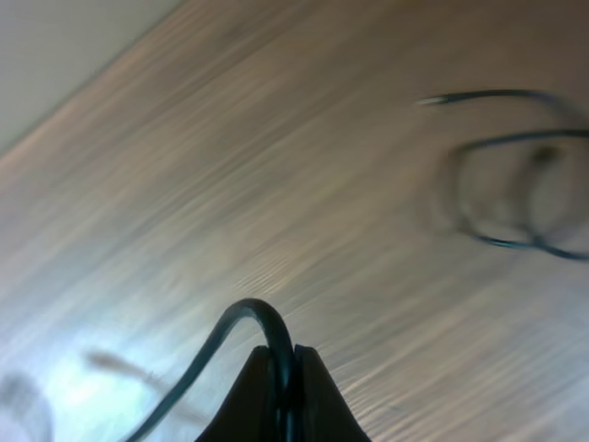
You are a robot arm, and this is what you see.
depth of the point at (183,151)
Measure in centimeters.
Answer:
48.4
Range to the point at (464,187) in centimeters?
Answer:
40.6
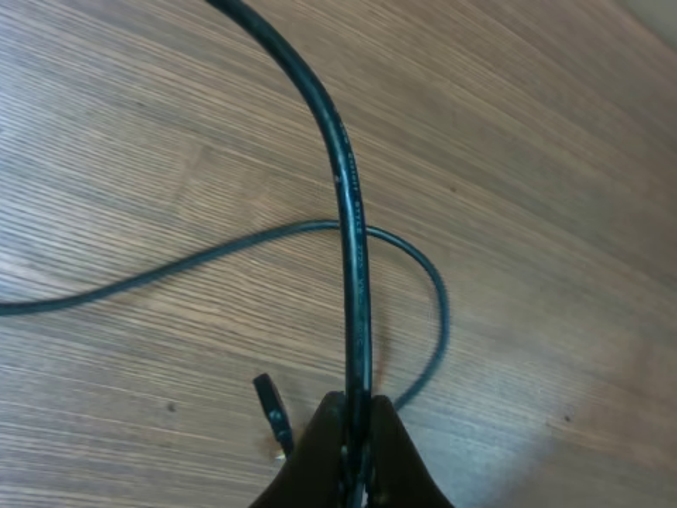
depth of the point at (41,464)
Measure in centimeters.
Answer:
21.4
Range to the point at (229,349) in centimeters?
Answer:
24.9
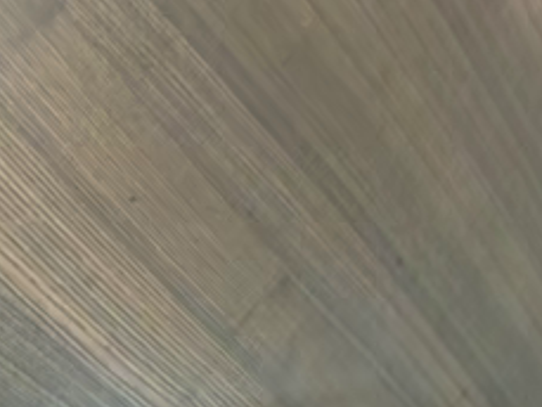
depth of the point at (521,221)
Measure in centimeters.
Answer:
50.9
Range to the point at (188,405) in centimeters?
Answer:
35.3
